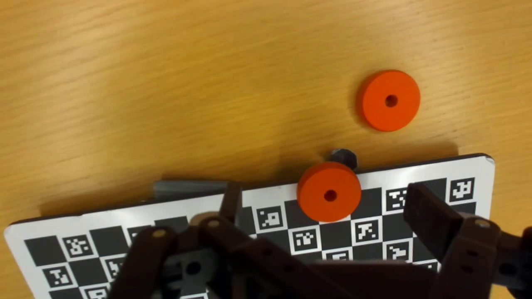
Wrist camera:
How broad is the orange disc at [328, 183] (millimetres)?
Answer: 37 millimetres
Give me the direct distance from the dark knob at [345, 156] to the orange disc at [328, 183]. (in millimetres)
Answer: 27 millimetres
